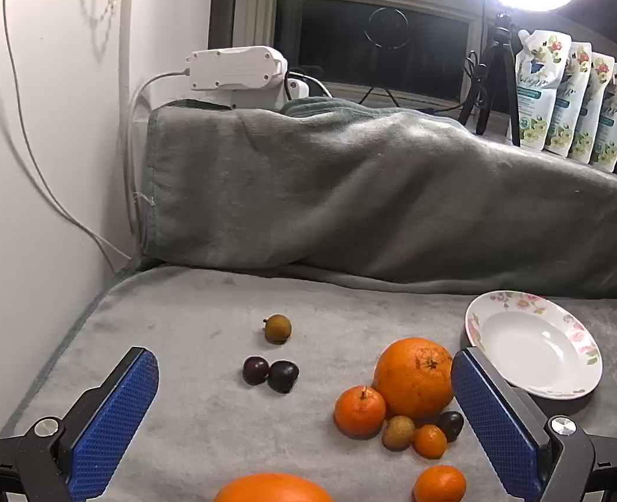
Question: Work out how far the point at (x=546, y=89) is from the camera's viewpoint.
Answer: Depth: 47.7 centimetres.

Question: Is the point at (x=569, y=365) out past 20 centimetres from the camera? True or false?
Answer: true

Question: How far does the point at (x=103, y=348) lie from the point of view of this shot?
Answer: That's 30.8 centimetres.

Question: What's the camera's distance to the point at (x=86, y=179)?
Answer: 34.1 centimetres or so.

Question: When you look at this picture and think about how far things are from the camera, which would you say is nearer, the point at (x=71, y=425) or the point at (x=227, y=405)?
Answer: The point at (x=71, y=425).

